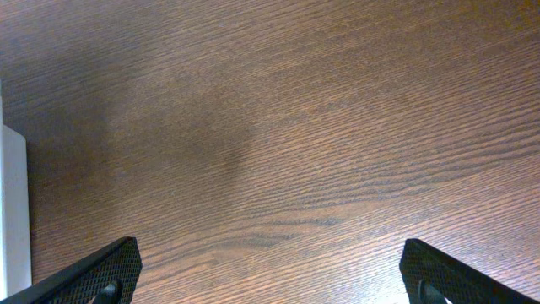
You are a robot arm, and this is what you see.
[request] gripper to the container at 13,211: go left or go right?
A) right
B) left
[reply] B
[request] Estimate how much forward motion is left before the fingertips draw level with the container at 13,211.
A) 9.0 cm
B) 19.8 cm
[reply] A
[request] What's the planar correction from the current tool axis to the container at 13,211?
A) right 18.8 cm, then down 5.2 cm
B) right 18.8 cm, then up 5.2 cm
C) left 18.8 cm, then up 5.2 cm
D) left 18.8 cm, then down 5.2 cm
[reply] D
